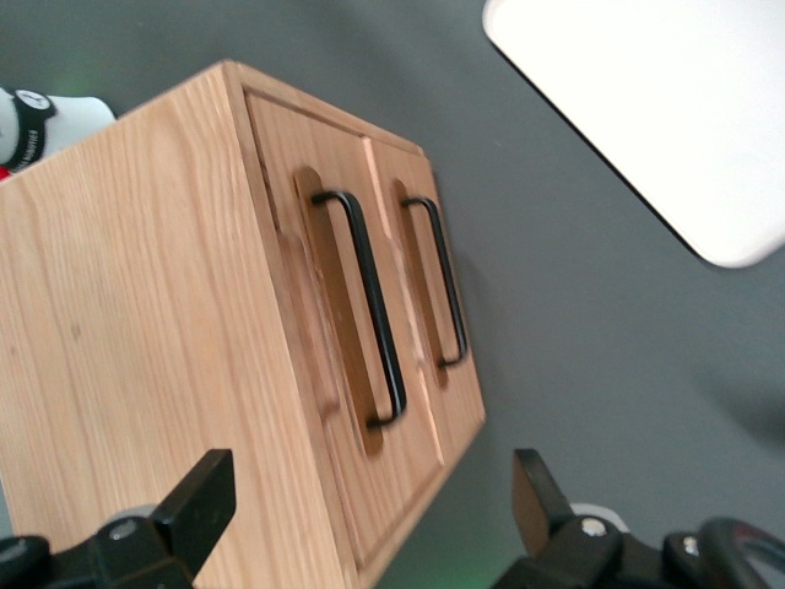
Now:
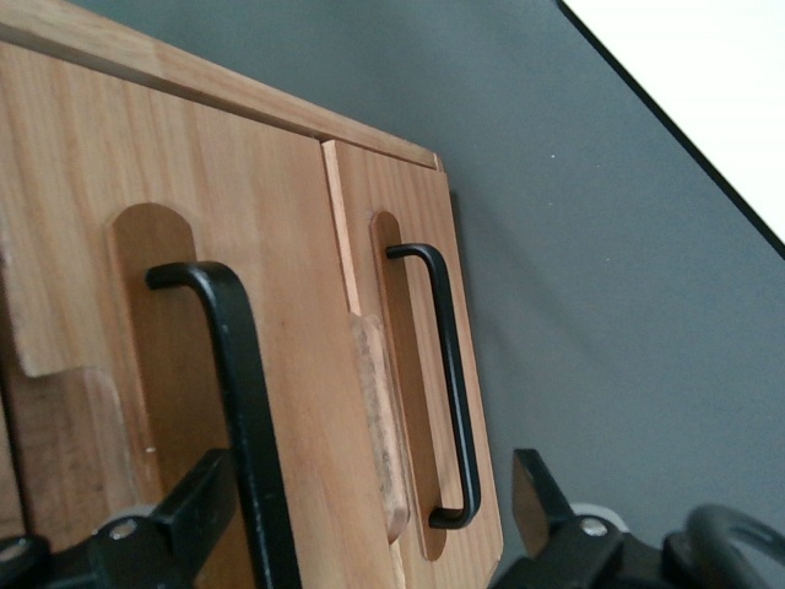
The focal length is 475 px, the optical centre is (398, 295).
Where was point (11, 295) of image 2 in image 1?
[273, 199]
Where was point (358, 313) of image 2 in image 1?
[389, 237]
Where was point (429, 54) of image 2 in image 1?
[409, 79]
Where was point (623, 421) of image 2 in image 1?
[559, 314]
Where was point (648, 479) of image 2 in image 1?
[577, 350]
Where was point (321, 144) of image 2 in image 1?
[362, 139]
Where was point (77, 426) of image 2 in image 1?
[296, 257]
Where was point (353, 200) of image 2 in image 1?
[380, 172]
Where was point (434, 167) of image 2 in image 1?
[420, 155]
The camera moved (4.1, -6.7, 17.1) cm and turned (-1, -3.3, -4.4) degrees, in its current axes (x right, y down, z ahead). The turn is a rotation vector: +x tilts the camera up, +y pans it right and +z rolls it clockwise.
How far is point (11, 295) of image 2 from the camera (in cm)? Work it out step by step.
Match in image 1: (273, 199)
Lens distortion: small
Corrected for the turn = (273, 199) rotated by (1, 3.3, 4.4) degrees = (309, 183)
Parallax in x = 309 - 11 = 298 px
Pixels from centre = 309 - 398 = -89 px
Depth = (focal length · move right - pixels from centre · move ahead) / parallax = (475 · 4.1 - (-89) · 17.1) / 298 = (1947.5 - (-1521.9)) / 298 = 3469.4 / 298 = 11.6 cm
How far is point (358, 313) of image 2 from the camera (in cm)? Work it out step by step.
Match in image 1: (389, 237)
Lens distortion: small
Corrected for the turn = (389, 237) rotated by (1, 3.3, 4.4) degrees = (421, 229)
Parallax in y = 229 - 313 = -84 px
Pixels from centre = 229 - 295 = -66 px
Depth = (focal length · move down - pixels from centre · move ahead) / parallax = (475 · (-6.7) - (-66) · 17.1) / (-84) = (-3182.5 - (-1128.6)) / (-84) = -2053.9 / (-84) = 24.5 cm
